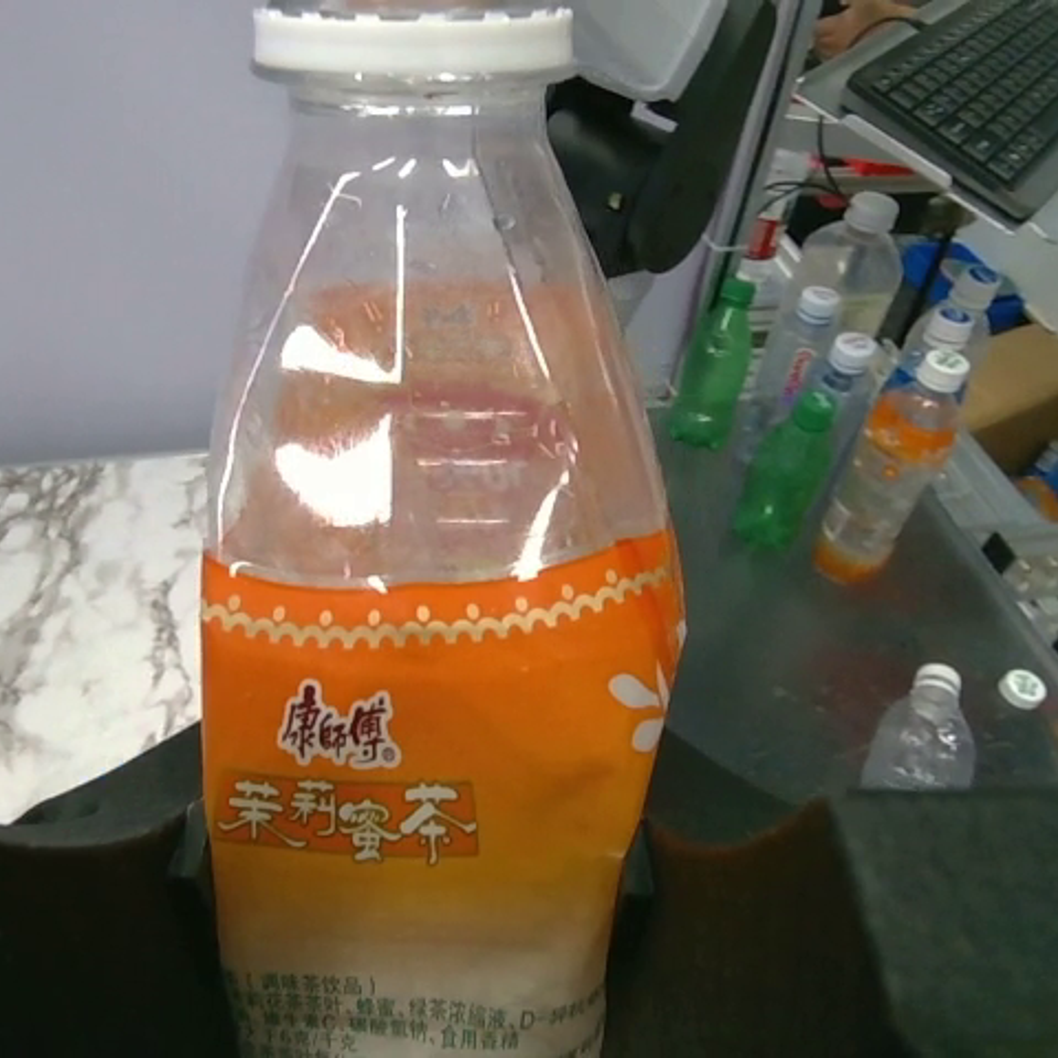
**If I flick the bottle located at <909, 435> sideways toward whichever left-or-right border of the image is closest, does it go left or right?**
Right.

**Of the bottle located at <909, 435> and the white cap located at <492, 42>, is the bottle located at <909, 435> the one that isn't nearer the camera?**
Yes.

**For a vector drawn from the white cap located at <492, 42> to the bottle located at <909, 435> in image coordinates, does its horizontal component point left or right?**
Right.

